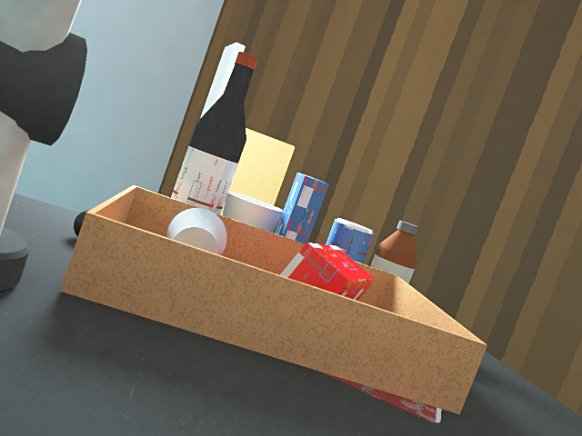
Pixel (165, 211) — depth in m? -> about 0.828 metres
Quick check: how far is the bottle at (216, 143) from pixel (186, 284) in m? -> about 0.336 metres
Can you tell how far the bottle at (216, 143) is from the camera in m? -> about 0.841 metres
